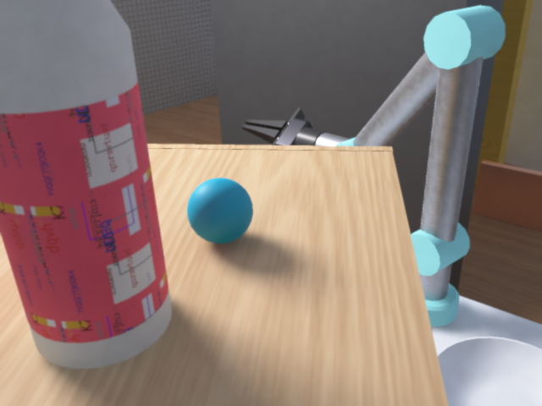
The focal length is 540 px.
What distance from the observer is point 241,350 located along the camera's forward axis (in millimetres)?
246

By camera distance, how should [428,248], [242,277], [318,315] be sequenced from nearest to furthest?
[318,315]
[242,277]
[428,248]

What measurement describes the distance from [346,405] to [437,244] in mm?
494

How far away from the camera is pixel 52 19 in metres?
0.179

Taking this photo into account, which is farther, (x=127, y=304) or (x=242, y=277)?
(x=242, y=277)

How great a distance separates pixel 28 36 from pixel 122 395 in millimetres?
145

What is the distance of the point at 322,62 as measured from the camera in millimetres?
1443

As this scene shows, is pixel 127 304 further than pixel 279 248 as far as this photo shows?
No

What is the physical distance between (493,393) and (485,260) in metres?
1.455

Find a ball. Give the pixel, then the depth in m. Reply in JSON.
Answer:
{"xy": [219, 211], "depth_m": 0.305}

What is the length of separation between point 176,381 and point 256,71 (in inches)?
56.68

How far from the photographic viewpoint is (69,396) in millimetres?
225

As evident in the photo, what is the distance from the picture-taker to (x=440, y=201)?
66.0 centimetres

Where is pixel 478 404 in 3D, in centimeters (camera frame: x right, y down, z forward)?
(23.6, 22.9, 61.0)

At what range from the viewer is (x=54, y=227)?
0.675ft

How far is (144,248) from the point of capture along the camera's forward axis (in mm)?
232

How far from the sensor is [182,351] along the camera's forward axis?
0.247 meters

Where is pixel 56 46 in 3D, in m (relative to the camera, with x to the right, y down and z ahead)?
(-0.072, -0.052, 0.179)
